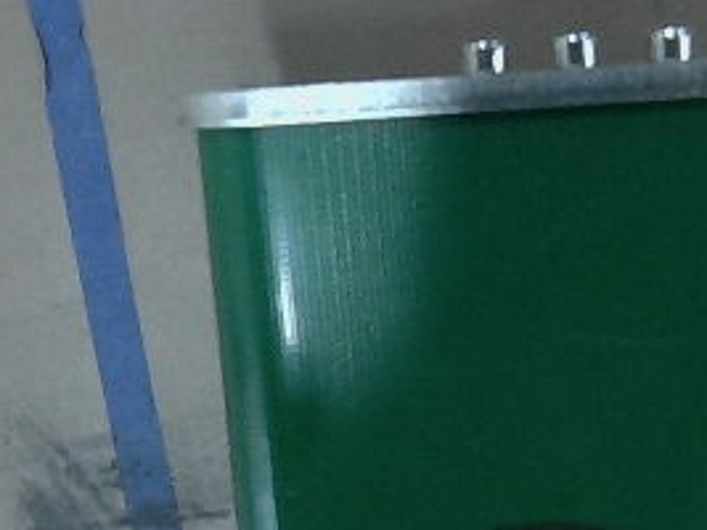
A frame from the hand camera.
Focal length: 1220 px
**Judging by depth only, is the surface at [342, 462] nearer to the viewer than the surface at [88, 136]?
a) Yes
b) No**
a)

**Along the viewing direction, how far away is the surface at [493, 268]?
a) 3.9 inches
b) 2.1 inches
c) 7.3 inches**
c)

**Ranking the surface at [422, 229] and the surface at [101, 306] by distance from the camera, which comes out farther?
a) the surface at [422, 229]
b) the surface at [101, 306]**
b)

